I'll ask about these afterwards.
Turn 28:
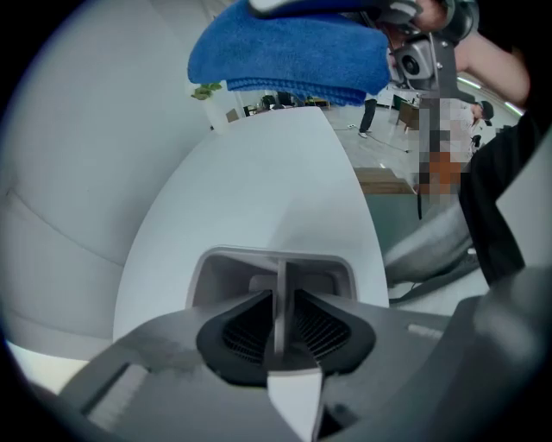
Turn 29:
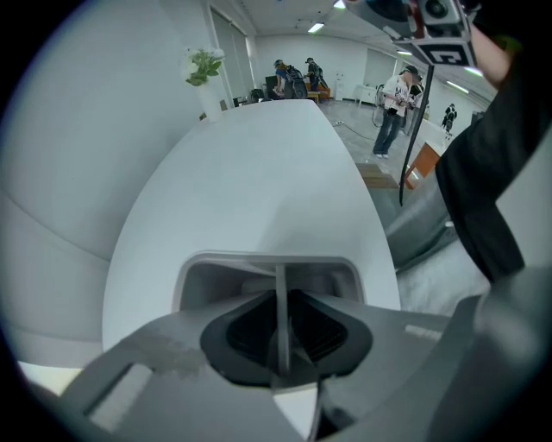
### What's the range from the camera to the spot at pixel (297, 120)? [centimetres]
34.7 cm

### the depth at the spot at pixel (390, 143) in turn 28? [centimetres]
139.8 cm

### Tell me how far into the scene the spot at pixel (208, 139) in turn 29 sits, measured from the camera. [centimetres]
36.2 cm

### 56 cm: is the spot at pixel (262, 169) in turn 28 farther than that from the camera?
no

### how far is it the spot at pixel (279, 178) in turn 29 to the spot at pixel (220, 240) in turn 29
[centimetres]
14.4 cm

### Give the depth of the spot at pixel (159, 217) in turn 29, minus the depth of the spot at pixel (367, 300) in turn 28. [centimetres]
10.4 cm

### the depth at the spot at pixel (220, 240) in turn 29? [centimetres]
18.3 cm

